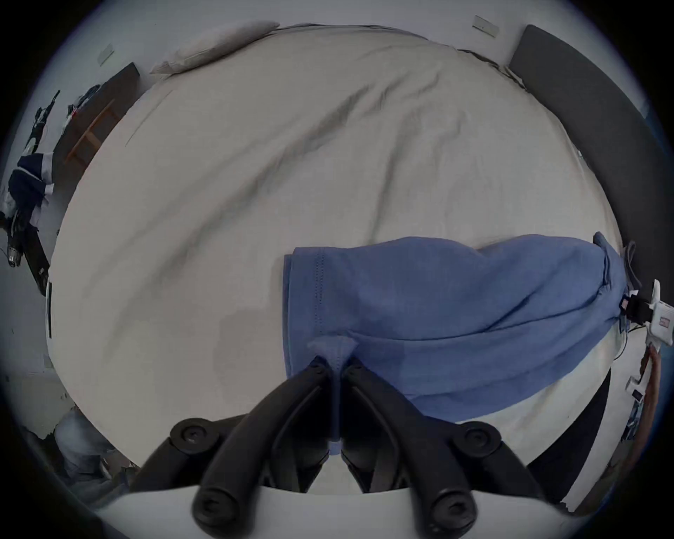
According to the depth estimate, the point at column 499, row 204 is 0.15m from the camera.
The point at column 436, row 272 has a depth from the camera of 0.14m.
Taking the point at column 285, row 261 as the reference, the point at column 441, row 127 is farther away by 0.05m.
